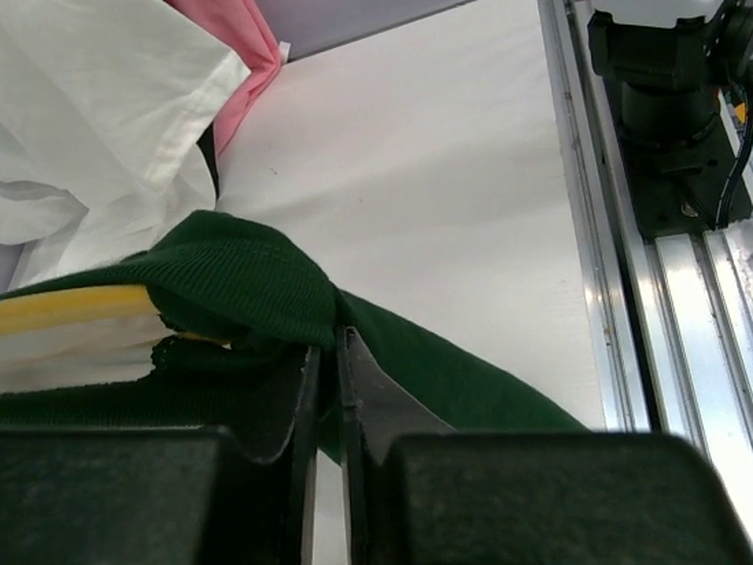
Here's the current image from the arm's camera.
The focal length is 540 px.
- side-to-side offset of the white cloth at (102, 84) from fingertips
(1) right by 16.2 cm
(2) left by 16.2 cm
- (2)
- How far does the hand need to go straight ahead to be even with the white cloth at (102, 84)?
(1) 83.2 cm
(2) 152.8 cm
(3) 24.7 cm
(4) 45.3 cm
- (3)
